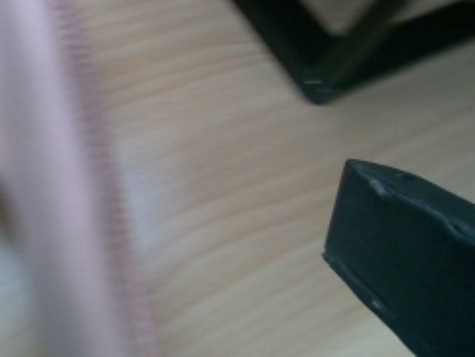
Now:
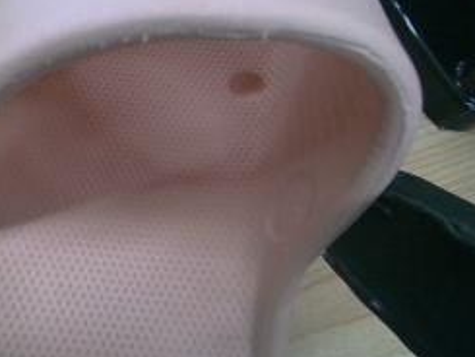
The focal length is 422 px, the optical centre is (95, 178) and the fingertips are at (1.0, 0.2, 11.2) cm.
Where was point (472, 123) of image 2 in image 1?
[329, 98]
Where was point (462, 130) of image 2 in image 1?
[328, 104]
